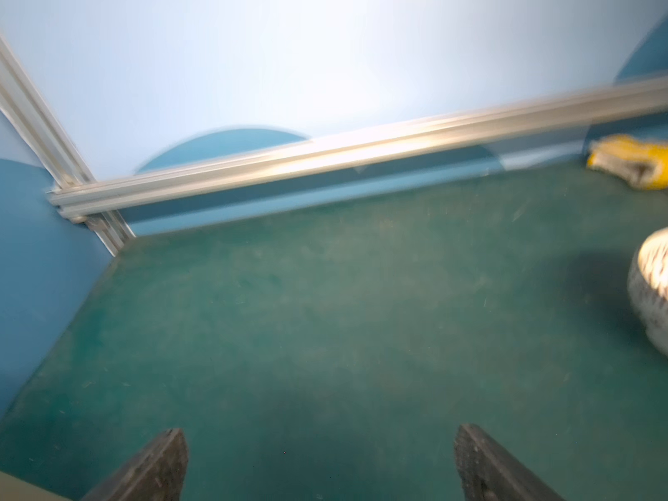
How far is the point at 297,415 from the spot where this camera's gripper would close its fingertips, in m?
0.131

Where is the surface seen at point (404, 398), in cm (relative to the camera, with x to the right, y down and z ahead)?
(5.3, 10.4, 20.7)

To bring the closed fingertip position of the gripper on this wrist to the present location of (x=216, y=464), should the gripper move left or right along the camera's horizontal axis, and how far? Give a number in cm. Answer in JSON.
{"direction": "left", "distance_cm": 7.9}

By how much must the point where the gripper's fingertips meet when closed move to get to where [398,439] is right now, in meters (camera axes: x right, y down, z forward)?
(0.049, 0.065, 0.096)

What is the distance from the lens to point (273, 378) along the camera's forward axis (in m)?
0.229

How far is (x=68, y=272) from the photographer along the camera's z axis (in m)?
0.351

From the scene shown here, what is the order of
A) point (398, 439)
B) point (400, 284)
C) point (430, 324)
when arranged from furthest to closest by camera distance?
point (400, 284), point (430, 324), point (398, 439)

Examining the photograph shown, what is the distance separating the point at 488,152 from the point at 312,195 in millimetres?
264

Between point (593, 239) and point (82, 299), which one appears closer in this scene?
point (593, 239)

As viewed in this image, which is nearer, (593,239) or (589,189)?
(593,239)

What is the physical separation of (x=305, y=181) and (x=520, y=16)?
0.316 m

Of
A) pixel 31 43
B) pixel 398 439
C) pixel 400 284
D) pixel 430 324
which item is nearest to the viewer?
pixel 398 439

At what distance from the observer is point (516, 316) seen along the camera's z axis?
250mm

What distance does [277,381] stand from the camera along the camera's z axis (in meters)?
0.226

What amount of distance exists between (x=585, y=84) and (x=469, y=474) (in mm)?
514

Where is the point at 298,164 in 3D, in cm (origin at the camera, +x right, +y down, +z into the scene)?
(-4.9, -10.4, 37.7)

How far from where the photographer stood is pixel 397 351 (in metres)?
0.236

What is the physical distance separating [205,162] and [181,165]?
0.116 ft

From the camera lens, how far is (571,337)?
23.1 centimetres

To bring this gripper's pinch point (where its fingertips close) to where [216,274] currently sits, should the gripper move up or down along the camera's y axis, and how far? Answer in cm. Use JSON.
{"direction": "up", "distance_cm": 2.8}

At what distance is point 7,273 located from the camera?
0.286 metres

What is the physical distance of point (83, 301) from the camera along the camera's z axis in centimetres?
35.2

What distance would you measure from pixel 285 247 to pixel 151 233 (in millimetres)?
238

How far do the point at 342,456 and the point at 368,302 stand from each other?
0.417ft

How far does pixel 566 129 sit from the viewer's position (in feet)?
1.372

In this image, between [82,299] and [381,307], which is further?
[82,299]

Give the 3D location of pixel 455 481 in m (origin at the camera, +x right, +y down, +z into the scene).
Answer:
(0.075, 0.134, 0.168)
